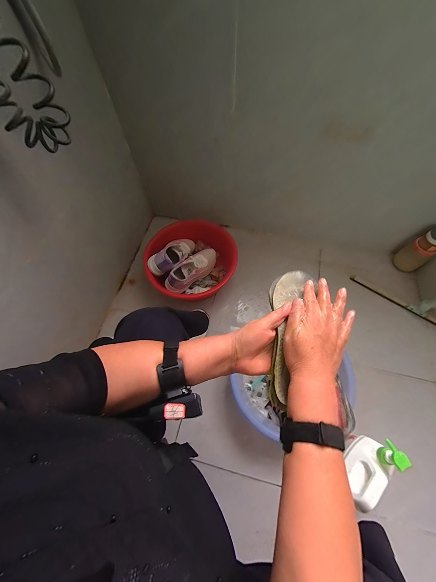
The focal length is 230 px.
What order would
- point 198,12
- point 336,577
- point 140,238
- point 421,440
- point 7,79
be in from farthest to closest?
point 140,238, point 421,440, point 198,12, point 7,79, point 336,577

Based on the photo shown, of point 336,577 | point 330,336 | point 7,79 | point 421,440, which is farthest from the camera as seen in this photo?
point 421,440

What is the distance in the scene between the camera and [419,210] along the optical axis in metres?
0.792

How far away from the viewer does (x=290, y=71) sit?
0.549 meters

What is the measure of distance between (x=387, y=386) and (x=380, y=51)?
917mm

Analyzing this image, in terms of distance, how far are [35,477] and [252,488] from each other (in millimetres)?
649

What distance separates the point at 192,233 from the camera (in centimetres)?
95.8

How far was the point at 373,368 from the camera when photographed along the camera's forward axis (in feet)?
2.626

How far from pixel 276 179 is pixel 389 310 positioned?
0.649 metres

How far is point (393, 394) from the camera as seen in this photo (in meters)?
0.776

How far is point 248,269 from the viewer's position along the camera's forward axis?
3.624 feet

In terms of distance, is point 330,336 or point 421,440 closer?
point 330,336

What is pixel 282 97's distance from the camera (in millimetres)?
608

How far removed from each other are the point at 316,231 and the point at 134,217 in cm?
78.8

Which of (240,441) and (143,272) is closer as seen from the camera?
(240,441)

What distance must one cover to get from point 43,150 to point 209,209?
0.642 metres

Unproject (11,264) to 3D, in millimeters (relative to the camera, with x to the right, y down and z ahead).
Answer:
(-469, -59, 524)

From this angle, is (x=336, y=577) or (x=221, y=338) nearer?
(x=336, y=577)

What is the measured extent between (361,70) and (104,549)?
0.905 meters

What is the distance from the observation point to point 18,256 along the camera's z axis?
53.4 centimetres

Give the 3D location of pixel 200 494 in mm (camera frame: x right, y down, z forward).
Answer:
(-24, 282, 319)

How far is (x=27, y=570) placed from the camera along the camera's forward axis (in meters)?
0.143

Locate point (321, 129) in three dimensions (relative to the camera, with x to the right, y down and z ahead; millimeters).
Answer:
(302, -471, 675)
